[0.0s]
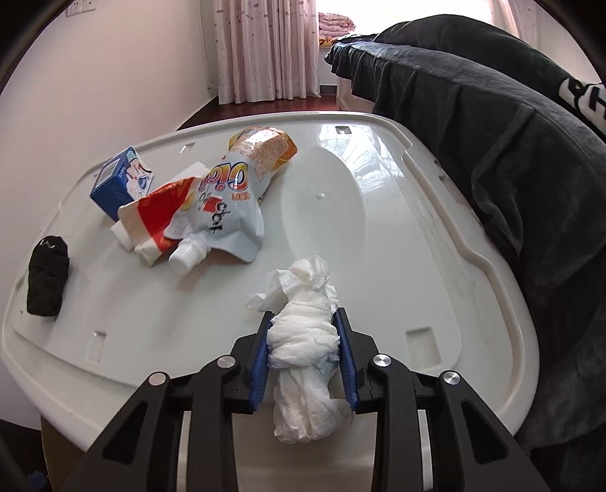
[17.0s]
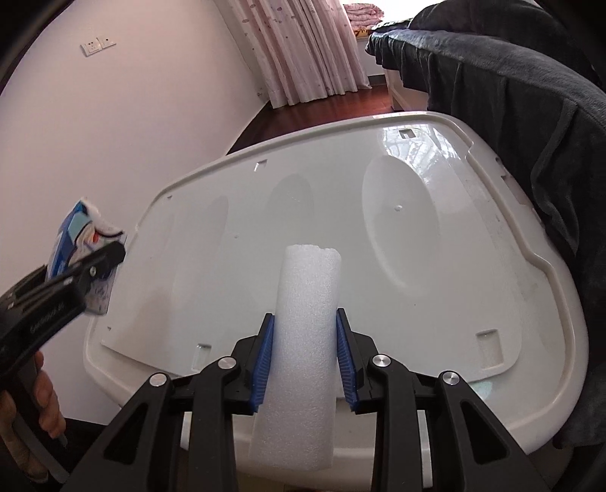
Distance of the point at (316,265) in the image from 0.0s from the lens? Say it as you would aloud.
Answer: twelve centimetres
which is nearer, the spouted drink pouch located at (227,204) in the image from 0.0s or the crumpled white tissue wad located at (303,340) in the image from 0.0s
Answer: the crumpled white tissue wad
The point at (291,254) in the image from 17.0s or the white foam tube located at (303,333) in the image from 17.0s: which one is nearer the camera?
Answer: the white foam tube located at (303,333) in the image from 17.0s
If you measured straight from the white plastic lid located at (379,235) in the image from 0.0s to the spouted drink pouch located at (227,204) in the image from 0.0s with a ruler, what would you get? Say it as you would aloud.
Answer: eleven centimetres
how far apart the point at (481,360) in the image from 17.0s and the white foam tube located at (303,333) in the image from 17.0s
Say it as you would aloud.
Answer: twelve centimetres
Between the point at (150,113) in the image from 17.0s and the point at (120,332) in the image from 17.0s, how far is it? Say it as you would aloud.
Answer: eighty-nine centimetres
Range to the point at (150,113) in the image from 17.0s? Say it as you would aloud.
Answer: sixty-four centimetres
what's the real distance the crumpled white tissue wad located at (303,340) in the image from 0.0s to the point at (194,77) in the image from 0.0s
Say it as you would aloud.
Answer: one hundred eighty-three centimetres
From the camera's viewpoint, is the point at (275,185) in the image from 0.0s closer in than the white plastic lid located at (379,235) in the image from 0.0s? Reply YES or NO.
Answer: NO
